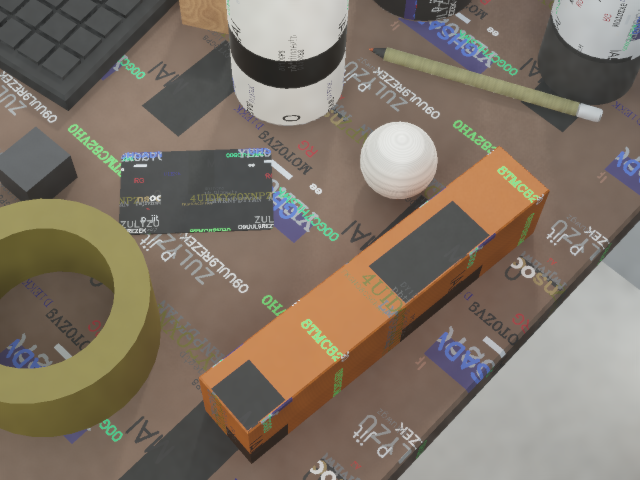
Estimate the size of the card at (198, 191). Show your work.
Physical size ≈ 8.6 cm
Opposite edges: (120, 194), (272, 189)
Apparent size = √((272 - 120)² + (194 - 189)²) = 152 px
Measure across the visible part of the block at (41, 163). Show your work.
Physical size ≈ 3.7 cm
Opposite edges: (10, 190), (60, 148)
Apparent size = √((60 - 10)² + (190 - 148)²) = 65 px
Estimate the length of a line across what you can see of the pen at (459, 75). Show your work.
Physical size ≈ 14.3 cm
Opposite edges: (369, 49), (600, 116)
Apparent size = √((600 - 369)² + (116 - 49)²) = 241 px
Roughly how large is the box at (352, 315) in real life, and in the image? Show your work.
Physical size ≈ 20.6 cm
Opposite edges: (219, 425), (527, 172)
Apparent size = √((527 - 219)² + (425 - 172)²) = 399 px
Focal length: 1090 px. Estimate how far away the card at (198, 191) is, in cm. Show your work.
Depth = focal length × physical size / apparent size = 1090 × 8.6 / 152 = 61.7 cm
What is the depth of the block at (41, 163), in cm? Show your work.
Depth = focal length × physical size / apparent size = 1090 × 3.7 / 65 = 62.0 cm
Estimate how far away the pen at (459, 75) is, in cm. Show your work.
Depth = focal length × physical size / apparent size = 1090 × 14.3 / 241 = 64.7 cm
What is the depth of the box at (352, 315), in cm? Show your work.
Depth = focal length × physical size / apparent size = 1090 × 20.6 / 399 = 56.3 cm
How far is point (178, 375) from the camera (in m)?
0.57
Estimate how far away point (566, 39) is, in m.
0.62
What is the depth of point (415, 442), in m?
0.55
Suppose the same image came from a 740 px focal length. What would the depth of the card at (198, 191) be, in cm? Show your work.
Depth = focal length × physical size / apparent size = 740 × 8.6 / 152 = 41.9 cm
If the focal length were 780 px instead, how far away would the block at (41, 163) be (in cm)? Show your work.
Depth = focal length × physical size / apparent size = 780 × 3.7 / 65 = 44.4 cm
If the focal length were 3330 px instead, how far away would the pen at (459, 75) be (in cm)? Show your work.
Depth = focal length × physical size / apparent size = 3330 × 14.3 / 241 = 197.6 cm
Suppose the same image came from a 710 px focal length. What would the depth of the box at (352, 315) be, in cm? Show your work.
Depth = focal length × physical size / apparent size = 710 × 20.6 / 399 = 36.7 cm
